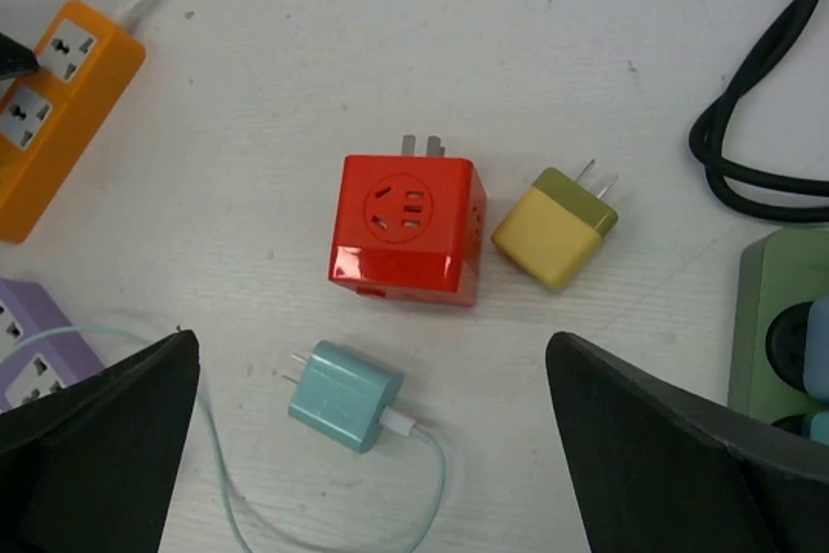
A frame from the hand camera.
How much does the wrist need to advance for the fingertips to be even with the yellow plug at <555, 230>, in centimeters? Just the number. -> 10.9
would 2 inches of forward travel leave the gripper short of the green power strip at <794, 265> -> Yes.
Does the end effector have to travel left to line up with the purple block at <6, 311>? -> Yes.
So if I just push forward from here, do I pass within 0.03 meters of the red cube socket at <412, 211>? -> No.
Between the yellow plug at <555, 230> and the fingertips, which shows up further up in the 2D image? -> The yellow plug at <555, 230>.
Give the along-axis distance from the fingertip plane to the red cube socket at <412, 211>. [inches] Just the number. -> 4.3
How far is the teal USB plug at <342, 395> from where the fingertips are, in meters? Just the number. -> 0.146
